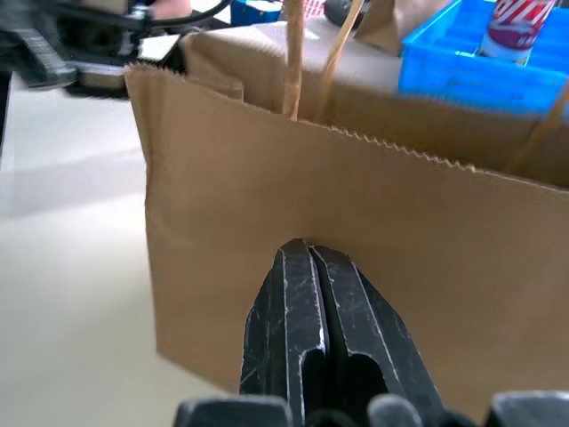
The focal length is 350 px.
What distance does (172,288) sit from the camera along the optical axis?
13.8cm

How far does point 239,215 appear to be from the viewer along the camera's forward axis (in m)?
0.109

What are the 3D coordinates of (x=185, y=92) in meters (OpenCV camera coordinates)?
(-0.027, -0.035, 0.102)

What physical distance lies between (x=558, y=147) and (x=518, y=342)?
2.21 inches

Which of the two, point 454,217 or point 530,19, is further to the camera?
point 530,19

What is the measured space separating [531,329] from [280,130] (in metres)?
0.088

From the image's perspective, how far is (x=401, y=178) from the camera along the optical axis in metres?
0.085

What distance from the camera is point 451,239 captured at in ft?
0.289

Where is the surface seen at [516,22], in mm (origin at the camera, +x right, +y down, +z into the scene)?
(260, -209, 380)

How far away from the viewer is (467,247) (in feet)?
0.289

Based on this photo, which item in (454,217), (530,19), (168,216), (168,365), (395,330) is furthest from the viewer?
(530,19)

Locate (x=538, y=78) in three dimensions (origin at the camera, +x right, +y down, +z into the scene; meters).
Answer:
(0.250, -0.130, 0.333)

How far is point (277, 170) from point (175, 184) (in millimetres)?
40

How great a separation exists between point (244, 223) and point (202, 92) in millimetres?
40

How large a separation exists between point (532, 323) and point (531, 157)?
4.7 cm

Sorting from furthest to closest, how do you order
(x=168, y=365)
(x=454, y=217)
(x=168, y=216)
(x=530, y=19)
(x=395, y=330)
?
(x=530, y=19), (x=168, y=365), (x=168, y=216), (x=454, y=217), (x=395, y=330)

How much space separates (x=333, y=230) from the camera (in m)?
0.096

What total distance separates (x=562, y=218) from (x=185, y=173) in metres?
0.102

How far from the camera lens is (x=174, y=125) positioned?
108mm

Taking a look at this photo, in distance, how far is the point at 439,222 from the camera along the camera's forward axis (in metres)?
0.087

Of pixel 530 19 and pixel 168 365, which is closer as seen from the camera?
pixel 168 365

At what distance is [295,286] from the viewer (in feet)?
0.224
